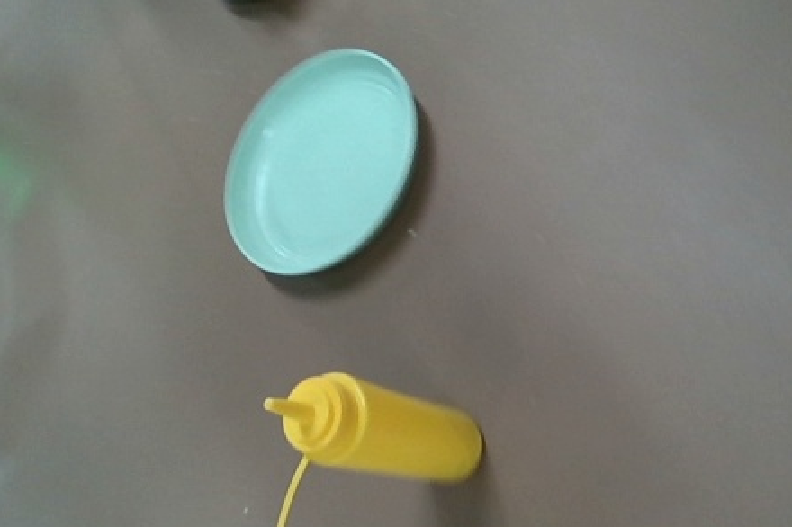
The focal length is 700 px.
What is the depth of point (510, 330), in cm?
46.9
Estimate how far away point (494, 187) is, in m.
0.504
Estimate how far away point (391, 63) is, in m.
0.591
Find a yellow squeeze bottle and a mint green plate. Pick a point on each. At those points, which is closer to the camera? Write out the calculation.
Yellow squeeze bottle: at (348, 423), depth ≈ 34.3 cm
Mint green plate: at (319, 168), depth ≈ 59.8 cm
Compare the depths: 34.3 < 59.8
Closer to the camera: yellow squeeze bottle
